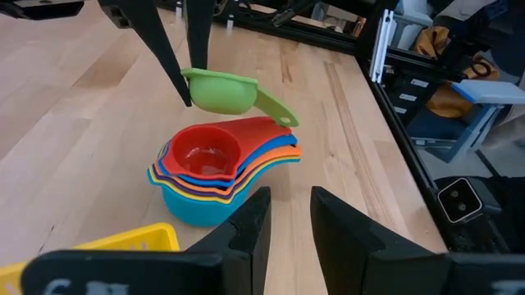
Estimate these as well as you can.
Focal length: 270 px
The approach-axis offset between the TCP and the red measuring cup at column 210, row 147 is 146 millimetres.
The lateral correction needed for the red measuring cup at column 210, row 147 is to the left.
The lateral correction needed for the small green plastic measuring cup at column 225, row 93 is to the left.
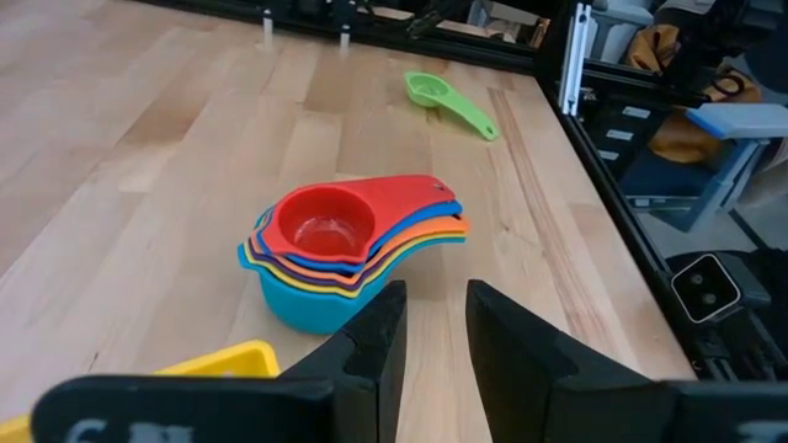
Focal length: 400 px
The approach-axis offset between the TCP and the small green plastic measuring cup at column 431, row 92 is 410 millimetres.
The lateral correction needed for the red measuring cup at column 333, row 217 is to the left.
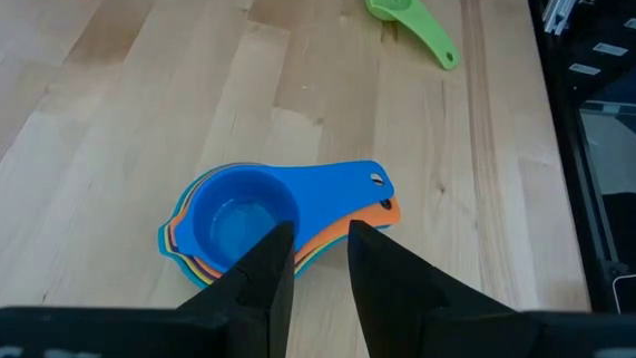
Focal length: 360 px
The approach-axis offset between the TCP and the small green plastic measuring cup is 330 millimetres.
The lateral correction needed for the small green plastic measuring cup is to the right.
